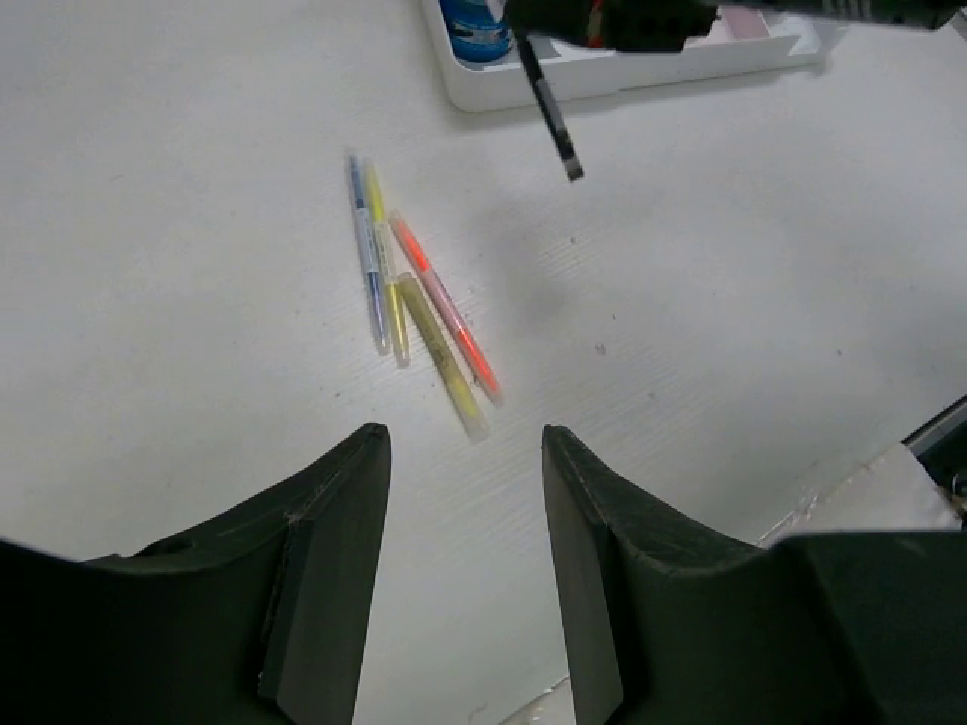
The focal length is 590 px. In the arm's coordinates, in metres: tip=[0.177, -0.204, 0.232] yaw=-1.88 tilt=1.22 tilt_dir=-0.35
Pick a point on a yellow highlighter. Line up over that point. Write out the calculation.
Yellow highlighter: pixel (420, 313)
Going straight down, the gripper lands at: (436, 513)
Offset right in the image ≈ -0.014 m
Offset up in the image ≈ 0.126 m
Image right, in the arm's axes = (cos(yaw), sin(yaw)) = (cos(-1.88), sin(-1.88)) = (-0.304, -0.953)
Image up, in the arm's axes = (-sin(yaw), cos(yaw)) = (0.953, -0.304)
Move = offset right × image right + offset up × image up = -0.014 × (-0.304, -0.953) + 0.126 × (0.953, -0.304) = (0.124, -0.025) m
Target = tip + move = (0.177, -0.204) + (0.124, -0.025) = (0.301, -0.229) m
Length of the move = √(0.124² + (-0.025)²) = 0.126 m
Lined up before the move (within 0.02 m)? 0.126 ≥ 0.02, so no
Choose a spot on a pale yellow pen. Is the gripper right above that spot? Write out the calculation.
Pale yellow pen: pixel (373, 197)
Going straight down, the gripper lands at: (436, 513)
Offset right in the image ≈ -0.049 m
Offset up in the image ≈ 0.210 m
Image right, in the arm's axes = (cos(yaw), sin(yaw)) = (cos(-1.88), sin(-1.88)) = (-0.304, -0.953)
Image up, in the arm's axes = (-sin(yaw), cos(yaw)) = (0.953, -0.304)
Move = offset right × image right + offset up × image up = -0.049 × (-0.304, -0.953) + 0.210 × (0.953, -0.304) = (0.215, -0.017) m
Target = tip + move = (0.177, -0.204) + (0.215, -0.017) = (0.392, -0.221) m
Length of the move = √(0.215² + (-0.017)²) = 0.216 m
Lined up (within 0.02 m)? 0.216 ≥ 0.02, so no
